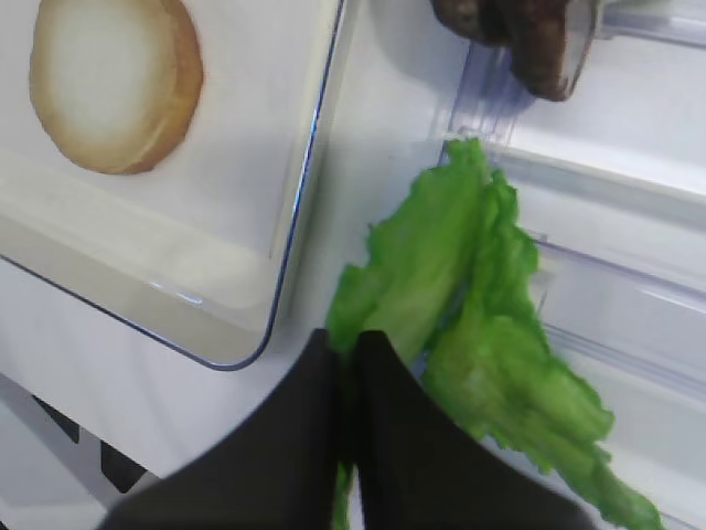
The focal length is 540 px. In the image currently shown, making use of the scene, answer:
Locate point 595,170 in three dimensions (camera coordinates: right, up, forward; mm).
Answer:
(81, 26, 183)

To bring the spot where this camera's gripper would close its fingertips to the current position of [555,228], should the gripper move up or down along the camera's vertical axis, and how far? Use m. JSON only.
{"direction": "up", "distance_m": 0.032}

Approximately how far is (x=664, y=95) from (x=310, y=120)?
0.128 m

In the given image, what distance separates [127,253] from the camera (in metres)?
0.284

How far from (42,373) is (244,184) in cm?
19.8

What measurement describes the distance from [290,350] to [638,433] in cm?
14.3

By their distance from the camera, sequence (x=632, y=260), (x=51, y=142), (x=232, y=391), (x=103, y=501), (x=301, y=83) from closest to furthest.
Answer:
1. (x=632, y=260)
2. (x=301, y=83)
3. (x=232, y=391)
4. (x=51, y=142)
5. (x=103, y=501)

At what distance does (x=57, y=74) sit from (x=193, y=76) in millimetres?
76

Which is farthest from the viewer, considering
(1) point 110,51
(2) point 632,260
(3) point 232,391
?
(3) point 232,391

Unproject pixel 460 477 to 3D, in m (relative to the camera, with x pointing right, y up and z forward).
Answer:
(0.012, -0.027, 0.064)

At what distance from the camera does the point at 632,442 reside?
0.190m

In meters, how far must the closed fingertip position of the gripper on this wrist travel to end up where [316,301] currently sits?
0.118

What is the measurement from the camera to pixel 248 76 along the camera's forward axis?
0.235 meters

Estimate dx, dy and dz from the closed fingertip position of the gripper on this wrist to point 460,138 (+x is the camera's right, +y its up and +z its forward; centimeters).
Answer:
(4.0, 6.6, 7.9)

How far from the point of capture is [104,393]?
310mm

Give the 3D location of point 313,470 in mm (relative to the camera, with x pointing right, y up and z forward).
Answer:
(-5, -27, 65)

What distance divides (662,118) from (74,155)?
0.252 metres

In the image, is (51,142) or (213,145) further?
(51,142)

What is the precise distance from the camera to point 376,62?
212 mm

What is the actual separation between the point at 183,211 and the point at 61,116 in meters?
0.076

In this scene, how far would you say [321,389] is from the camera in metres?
0.090

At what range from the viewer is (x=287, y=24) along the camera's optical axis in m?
0.223

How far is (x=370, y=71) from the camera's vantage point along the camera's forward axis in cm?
21.4

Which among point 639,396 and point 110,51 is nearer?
point 639,396

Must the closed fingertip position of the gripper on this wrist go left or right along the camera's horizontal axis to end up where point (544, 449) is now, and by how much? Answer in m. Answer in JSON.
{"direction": "right", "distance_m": 0.043}

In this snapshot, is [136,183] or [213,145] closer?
[213,145]

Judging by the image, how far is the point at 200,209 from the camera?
0.258 meters
